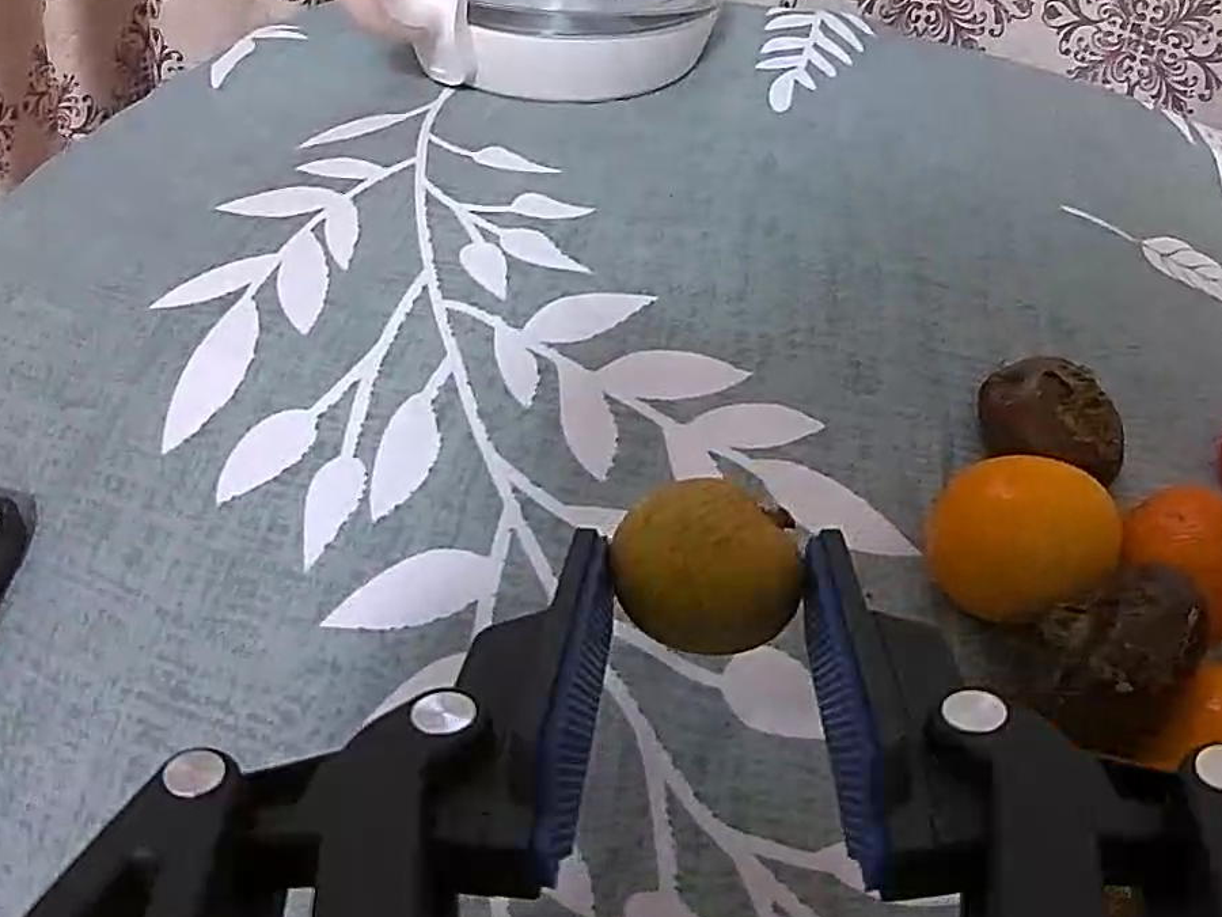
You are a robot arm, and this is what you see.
To put a marker next to the small yellow fruit at [706, 571] on the side nearest the dark brown fruit at [1046, 405], should it go on the left or right of the small yellow fruit at [706, 571] in the photo? Answer: right
Someone says the dark brown fruit at [1046, 405] is farther from the camera than the small yellow fruit at [706, 571]. Are they right? Answer: yes
If you average the pixel positions of the dark brown fruit at [1046, 405] and the small yellow fruit at [706, 571], is the result to the right or left of the small yellow fruit at [706, 571]? Answer: right
